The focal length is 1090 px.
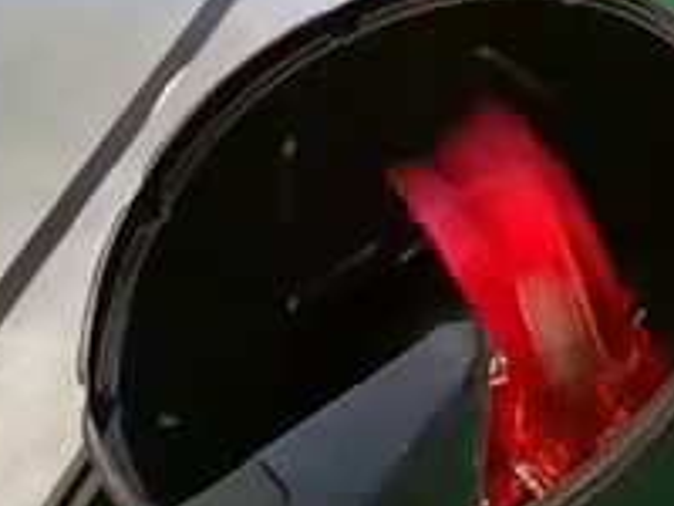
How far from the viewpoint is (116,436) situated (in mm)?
279

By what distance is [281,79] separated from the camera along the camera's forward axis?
33.2 centimetres

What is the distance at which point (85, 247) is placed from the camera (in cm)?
196.1

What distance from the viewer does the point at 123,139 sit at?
2090 mm

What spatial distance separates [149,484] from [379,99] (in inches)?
5.43

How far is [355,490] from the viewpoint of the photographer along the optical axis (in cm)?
7.3

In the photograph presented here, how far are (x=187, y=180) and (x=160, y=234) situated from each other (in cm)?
1.8

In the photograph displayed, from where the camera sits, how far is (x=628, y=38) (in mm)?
290

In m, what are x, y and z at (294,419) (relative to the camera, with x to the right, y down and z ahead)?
(-0.011, 0.053, 0.360)

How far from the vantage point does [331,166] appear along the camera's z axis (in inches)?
14.01

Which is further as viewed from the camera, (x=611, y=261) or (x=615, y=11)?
(x=611, y=261)

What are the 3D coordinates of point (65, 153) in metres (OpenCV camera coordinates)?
(-0.487, -0.187, 2.147)

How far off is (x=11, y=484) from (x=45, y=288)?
356 millimetres

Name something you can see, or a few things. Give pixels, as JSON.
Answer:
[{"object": "red wrapped candy packet", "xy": [517, 264]}]

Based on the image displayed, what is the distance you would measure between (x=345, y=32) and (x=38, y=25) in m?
2.24

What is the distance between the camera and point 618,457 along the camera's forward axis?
0.21 m
